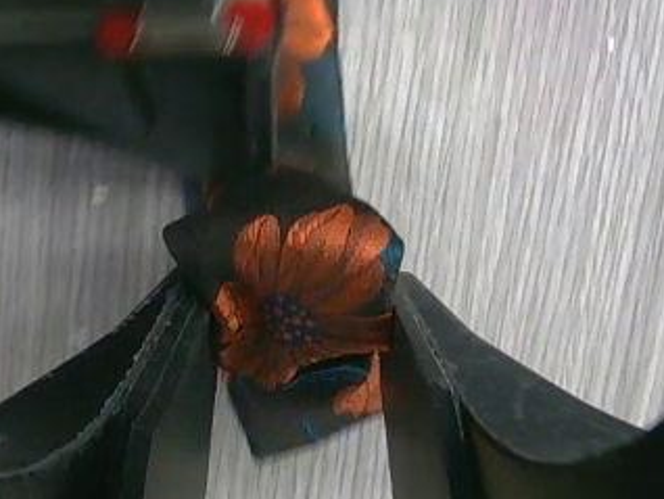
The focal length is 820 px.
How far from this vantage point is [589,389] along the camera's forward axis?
0.703ft

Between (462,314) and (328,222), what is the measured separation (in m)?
0.086

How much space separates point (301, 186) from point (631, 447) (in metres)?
0.100

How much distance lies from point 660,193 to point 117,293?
0.134m

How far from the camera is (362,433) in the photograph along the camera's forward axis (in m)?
0.208

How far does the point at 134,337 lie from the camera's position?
106 millimetres

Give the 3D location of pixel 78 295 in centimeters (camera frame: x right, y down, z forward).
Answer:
(-5.8, 1.0, 18.9)

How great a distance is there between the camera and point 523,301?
206 millimetres

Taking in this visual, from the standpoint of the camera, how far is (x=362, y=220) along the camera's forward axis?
127mm

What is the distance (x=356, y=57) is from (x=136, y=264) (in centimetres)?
6.9

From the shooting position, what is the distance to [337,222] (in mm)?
127

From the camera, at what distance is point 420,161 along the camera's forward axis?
193 millimetres

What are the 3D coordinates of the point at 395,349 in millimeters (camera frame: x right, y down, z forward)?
(9, 14, 119)

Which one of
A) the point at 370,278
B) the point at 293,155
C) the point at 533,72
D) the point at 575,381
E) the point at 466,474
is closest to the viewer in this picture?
the point at 466,474

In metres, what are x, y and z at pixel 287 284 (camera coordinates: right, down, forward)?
(-0.007, 0.005, 0.128)

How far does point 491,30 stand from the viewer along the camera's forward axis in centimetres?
18.8

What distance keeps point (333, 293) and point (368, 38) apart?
0.258 ft

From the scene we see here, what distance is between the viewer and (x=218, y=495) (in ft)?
0.677

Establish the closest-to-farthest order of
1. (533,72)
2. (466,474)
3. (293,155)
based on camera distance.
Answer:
1. (466,474)
2. (293,155)
3. (533,72)

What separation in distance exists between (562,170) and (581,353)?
0.048 metres

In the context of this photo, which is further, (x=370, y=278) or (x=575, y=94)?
(x=575, y=94)

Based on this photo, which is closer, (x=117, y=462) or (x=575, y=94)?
(x=117, y=462)

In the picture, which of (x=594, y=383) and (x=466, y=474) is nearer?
(x=466, y=474)
